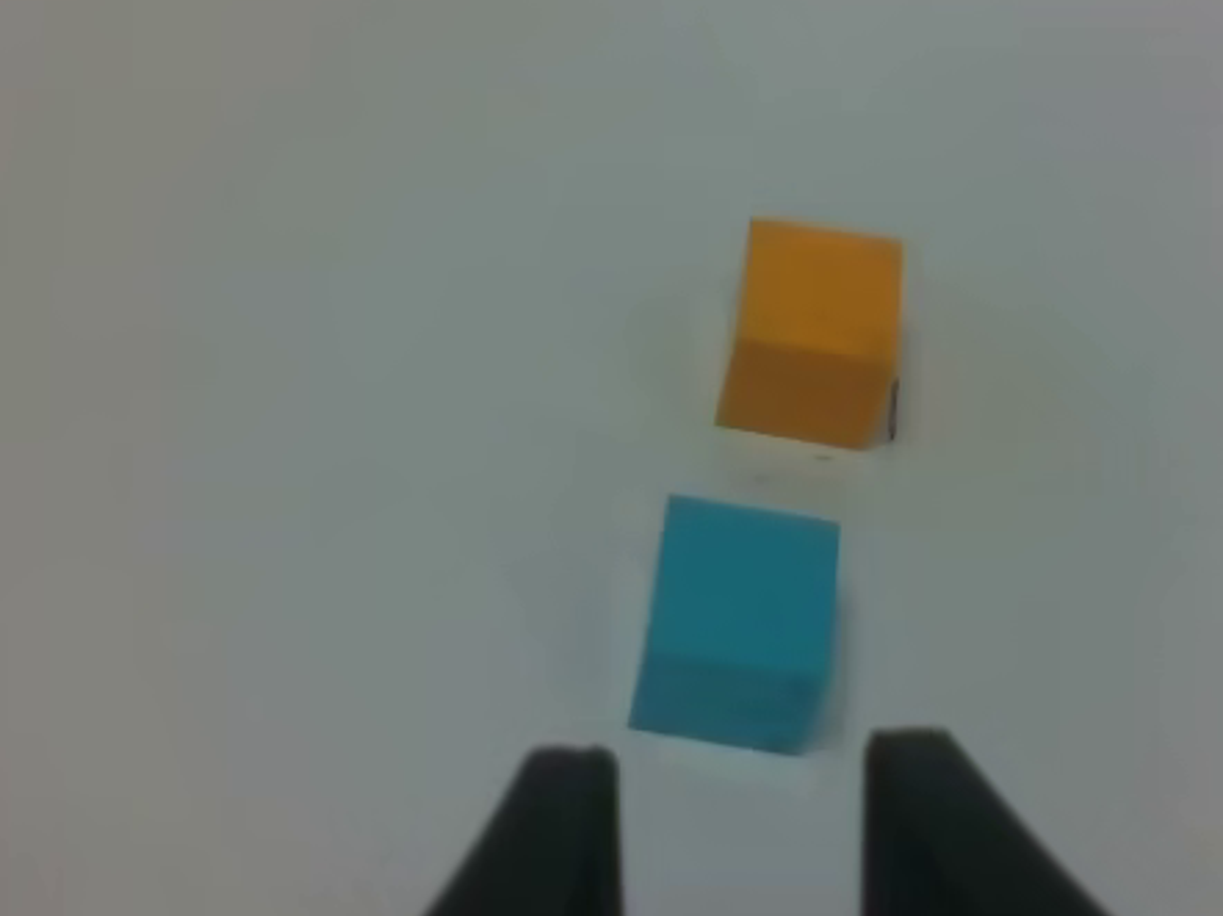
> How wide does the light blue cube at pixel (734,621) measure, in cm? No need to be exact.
Approximately 4 centimeters
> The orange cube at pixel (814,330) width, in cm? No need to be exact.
Approximately 4 centimeters
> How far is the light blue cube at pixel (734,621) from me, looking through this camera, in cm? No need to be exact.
Approximately 36 centimeters
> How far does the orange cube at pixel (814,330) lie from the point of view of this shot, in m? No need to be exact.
Approximately 0.41 meters
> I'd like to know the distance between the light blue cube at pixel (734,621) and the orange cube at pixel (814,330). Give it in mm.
Approximately 84 millimeters
